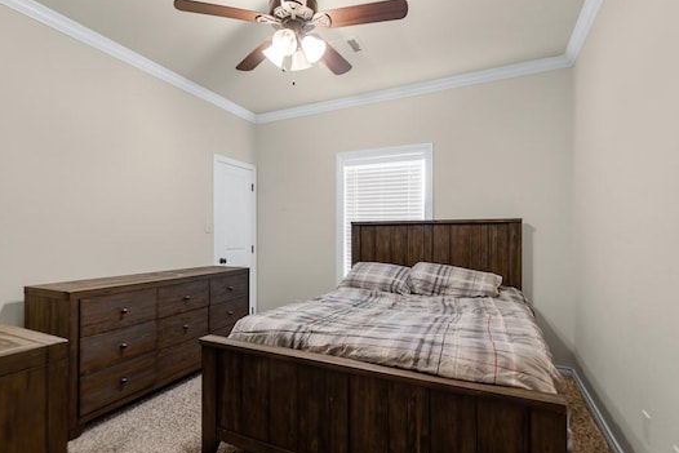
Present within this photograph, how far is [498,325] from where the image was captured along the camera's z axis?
188 cm

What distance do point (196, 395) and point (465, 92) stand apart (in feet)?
11.8

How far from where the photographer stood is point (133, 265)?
288cm

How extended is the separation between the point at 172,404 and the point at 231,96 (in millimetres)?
3042

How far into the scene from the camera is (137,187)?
2.93m

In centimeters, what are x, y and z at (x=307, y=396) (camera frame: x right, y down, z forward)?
(-15, 78, 158)

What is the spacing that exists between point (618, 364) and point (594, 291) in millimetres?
635

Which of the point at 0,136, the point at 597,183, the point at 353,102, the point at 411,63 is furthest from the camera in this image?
the point at 353,102

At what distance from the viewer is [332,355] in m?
1.61

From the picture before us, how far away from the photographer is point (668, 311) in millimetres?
1512

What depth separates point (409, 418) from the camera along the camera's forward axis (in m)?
1.41

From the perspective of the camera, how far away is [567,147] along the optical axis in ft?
10.6

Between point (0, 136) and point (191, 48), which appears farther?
point (191, 48)

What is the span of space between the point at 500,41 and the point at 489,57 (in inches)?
9.7

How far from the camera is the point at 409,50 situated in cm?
304

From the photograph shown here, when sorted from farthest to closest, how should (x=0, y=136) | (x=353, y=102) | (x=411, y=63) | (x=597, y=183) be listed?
(x=353, y=102)
(x=411, y=63)
(x=597, y=183)
(x=0, y=136)

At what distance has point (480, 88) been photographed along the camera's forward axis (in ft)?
11.5

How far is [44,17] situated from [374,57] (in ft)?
7.96

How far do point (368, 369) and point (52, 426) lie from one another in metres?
1.07

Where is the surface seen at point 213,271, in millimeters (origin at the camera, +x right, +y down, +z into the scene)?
(-1139, 410, 3086)

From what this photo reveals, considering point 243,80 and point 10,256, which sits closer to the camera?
point 10,256

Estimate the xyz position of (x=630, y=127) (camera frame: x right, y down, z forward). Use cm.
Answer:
(148, -50, 193)

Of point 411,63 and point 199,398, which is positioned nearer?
point 199,398
